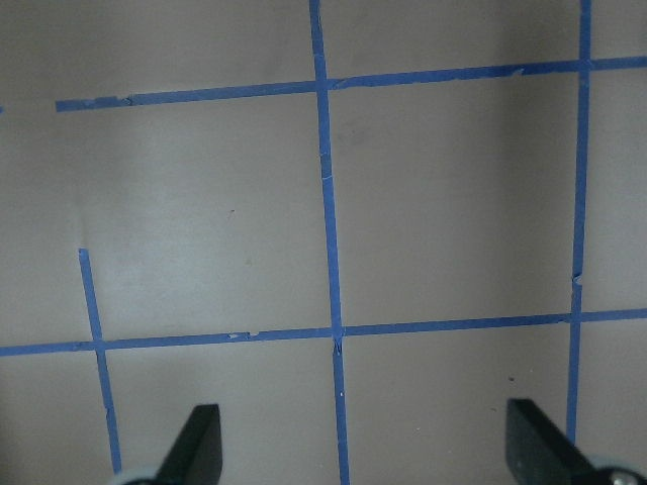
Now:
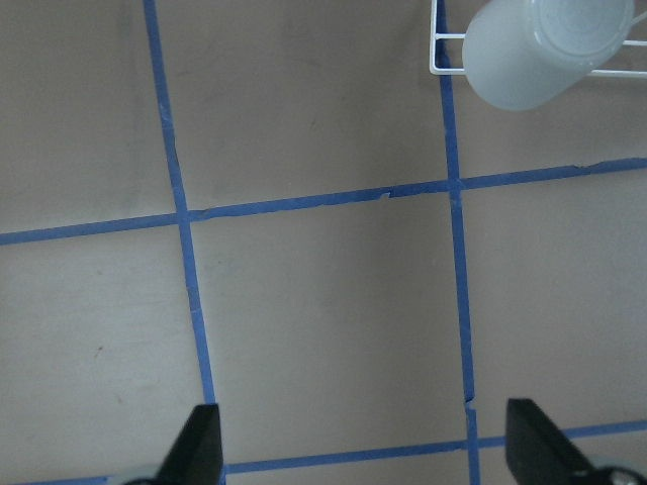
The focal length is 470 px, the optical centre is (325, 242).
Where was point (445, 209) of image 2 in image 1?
[573, 89]
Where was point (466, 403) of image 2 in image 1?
[574, 279]
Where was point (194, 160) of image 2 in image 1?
[338, 28]
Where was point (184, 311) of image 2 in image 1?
[315, 178]
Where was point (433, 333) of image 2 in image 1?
[549, 210]
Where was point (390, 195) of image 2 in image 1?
[523, 72]
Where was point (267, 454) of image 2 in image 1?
[381, 319]
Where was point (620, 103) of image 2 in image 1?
out of view
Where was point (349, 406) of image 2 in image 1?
[462, 277]
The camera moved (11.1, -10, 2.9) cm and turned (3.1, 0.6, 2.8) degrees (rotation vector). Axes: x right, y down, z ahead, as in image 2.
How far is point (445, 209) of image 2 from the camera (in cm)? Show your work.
In image 1: (573, 89)
Lens distortion: small
With the camera's turn undone = (573, 89) rotated by (-3.1, -0.6, -2.8) degrees = (556, 106)
Shift in x = 556 - 445 = 111 px
Pixels from centre = 556 - 325 = 231 px
Depth = (focal length * move right - pixels from centre * move ahead) / shift = (470 * 11.1 - 231 * 2.9) / 111 = (5217 - 669.9) / 111 = 4547.1 / 111 = 41.0 cm
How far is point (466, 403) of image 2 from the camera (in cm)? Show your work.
In image 1: (574, 279)
Lens distortion: small
With the camera's turn undone = (574, 279) rotated by (-3.1, -0.6, -2.8) degrees = (571, 292)
Shift in y = 292 - 403 = -111 px
Pixels from centre = 292 - 242 = 50 px
Depth = (focal length * move down - pixels from centre * move ahead) / shift = (470 * (-10) - 50 * 2.9) / (-111) = (-4700 - 145) / (-111) = -4845 / (-111) = 43.6 cm
